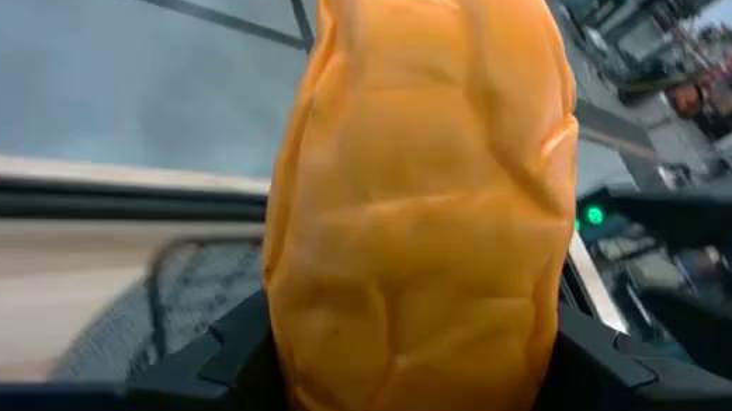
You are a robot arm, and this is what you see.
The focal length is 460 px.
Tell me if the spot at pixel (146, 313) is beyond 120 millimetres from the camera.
Yes
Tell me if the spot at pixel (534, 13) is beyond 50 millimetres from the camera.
Yes
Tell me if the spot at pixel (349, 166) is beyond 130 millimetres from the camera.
No
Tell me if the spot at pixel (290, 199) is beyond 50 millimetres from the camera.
Yes
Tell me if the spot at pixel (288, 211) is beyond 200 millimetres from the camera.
No
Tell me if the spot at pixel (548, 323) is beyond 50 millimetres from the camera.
Yes
